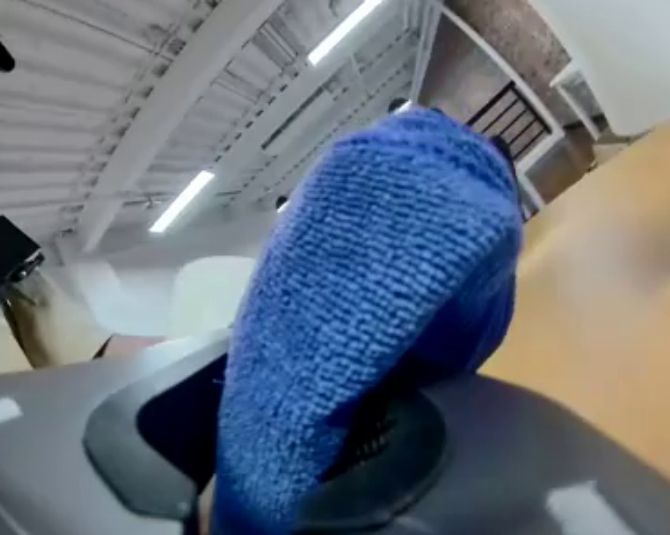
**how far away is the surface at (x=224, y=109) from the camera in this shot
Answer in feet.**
Approximately 8.8 ft.

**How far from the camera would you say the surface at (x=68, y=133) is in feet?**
Its depth is about 4.5 ft.

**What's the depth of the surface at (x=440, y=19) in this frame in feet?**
9.4 ft or so.

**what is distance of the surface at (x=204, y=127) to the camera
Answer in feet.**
Maybe 8.9 ft.

